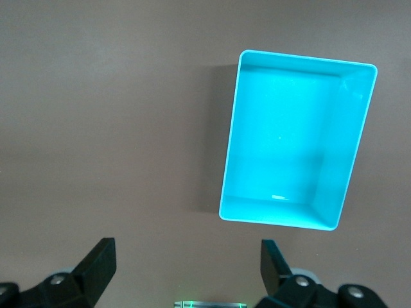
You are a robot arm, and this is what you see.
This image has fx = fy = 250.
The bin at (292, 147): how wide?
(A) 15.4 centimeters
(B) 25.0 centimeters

B

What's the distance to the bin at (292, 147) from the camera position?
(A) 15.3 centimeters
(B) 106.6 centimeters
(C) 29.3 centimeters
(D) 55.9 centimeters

D

